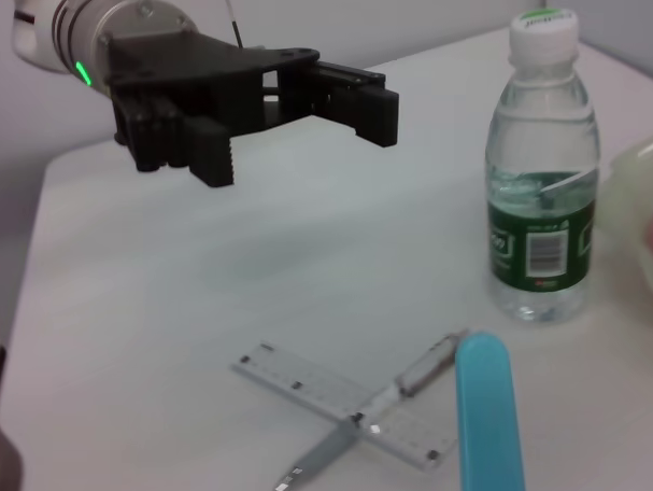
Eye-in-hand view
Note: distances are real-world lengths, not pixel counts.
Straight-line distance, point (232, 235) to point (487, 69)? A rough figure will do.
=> Approximately 14 in.
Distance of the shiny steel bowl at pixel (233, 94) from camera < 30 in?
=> I can't tell, because I don't see any shiny steel bowl.
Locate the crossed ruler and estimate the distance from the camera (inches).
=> (297, 373), 16 in
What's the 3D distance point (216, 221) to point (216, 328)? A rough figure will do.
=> The distance is about 5 in.
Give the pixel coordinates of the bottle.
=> (542, 174)
